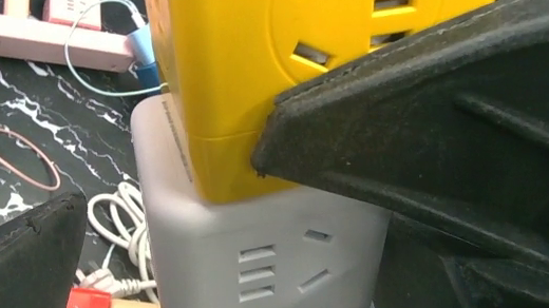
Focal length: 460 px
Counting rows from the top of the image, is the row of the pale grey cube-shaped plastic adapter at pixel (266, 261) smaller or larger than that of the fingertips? larger
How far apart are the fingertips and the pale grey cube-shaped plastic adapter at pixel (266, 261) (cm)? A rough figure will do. 5
